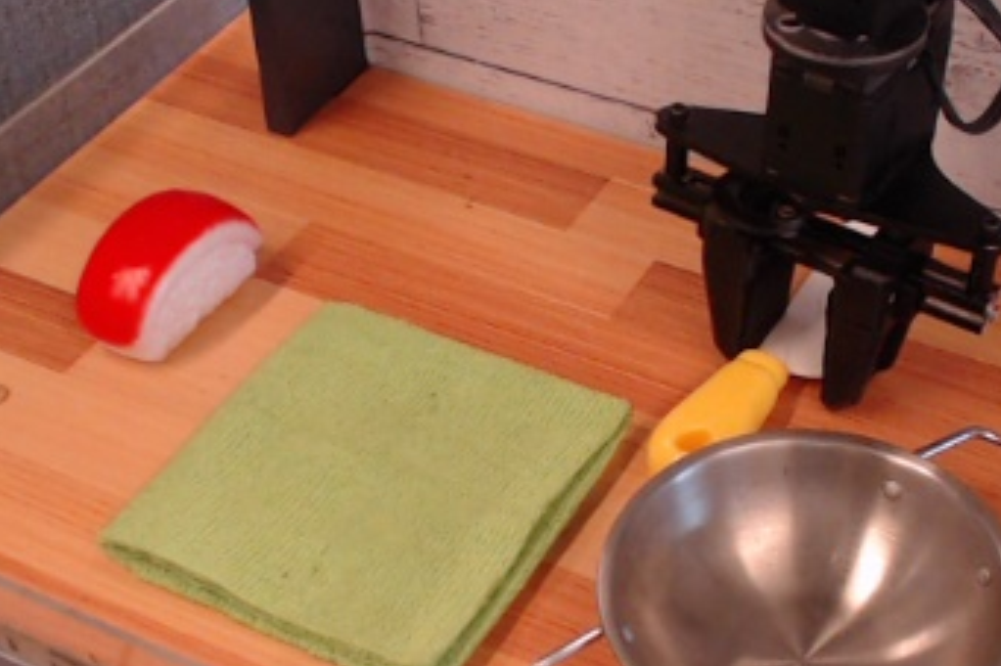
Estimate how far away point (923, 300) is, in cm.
46.2
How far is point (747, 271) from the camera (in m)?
0.486
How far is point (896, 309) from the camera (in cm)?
46.1
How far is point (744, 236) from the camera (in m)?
0.475
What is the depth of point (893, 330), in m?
0.466
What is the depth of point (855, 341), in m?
0.471
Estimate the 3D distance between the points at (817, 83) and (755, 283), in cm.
7.6
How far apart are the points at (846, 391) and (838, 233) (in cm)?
4.3
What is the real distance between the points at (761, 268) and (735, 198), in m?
0.027
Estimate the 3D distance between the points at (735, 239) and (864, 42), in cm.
7.3
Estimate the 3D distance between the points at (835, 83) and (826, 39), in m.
0.012
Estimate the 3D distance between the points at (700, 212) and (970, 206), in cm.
7.2
